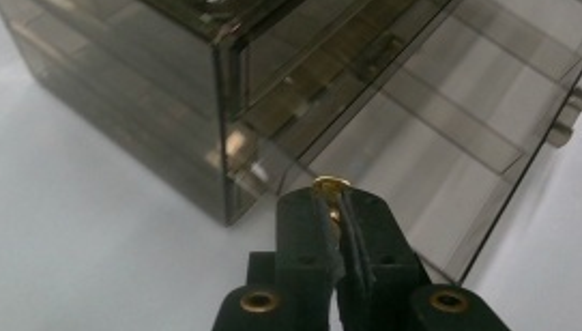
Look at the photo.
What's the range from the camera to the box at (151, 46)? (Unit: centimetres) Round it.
14 cm
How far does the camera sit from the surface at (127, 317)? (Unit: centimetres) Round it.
18 cm
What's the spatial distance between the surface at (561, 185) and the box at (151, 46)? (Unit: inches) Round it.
8 in
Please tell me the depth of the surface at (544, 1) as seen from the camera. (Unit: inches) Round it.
12 in
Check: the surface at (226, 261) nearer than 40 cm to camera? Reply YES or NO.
YES
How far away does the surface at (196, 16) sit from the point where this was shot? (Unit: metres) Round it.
0.12 m
